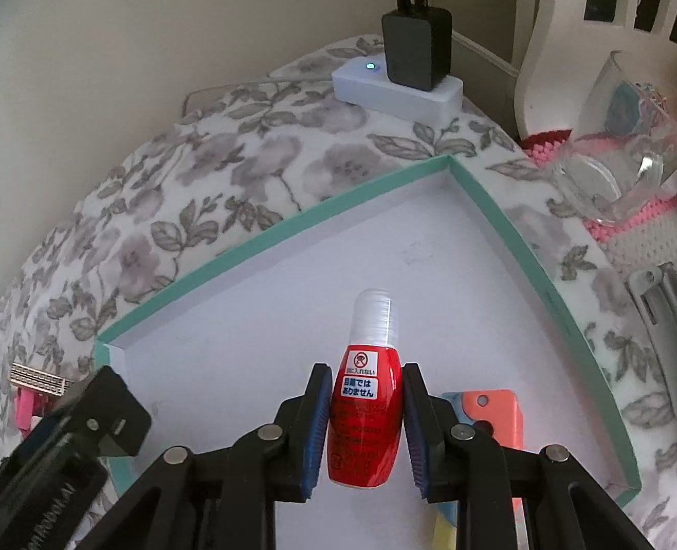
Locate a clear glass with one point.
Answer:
(613, 153)

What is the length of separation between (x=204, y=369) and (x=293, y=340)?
0.067 metres

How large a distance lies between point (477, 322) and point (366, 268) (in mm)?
73

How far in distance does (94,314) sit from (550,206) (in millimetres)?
405

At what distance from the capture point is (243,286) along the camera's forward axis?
0.678 feet

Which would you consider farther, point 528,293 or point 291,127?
point 291,127

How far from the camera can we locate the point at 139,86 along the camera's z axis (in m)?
0.308

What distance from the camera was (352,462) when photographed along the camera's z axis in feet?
0.304

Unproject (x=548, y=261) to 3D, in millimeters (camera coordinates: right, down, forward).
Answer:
(130, -10, 167)

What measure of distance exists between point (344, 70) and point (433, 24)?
110 mm

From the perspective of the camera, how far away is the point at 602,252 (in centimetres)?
16.0

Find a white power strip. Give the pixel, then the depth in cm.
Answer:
[397,91], 22.6 cm

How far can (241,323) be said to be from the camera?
0.196 metres

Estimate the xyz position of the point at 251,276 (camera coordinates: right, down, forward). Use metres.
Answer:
(-0.059, 0.001, 0.208)

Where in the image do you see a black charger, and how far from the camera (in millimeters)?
(416, 48), 182 millimeters

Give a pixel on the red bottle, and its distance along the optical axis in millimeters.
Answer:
(365, 428), 95 millimeters

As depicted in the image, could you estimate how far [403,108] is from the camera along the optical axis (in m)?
0.238

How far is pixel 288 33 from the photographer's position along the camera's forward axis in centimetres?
33.1

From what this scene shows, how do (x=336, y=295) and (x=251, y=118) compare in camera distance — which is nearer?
(x=336, y=295)

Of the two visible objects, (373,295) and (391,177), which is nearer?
(373,295)

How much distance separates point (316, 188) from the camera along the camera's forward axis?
231mm
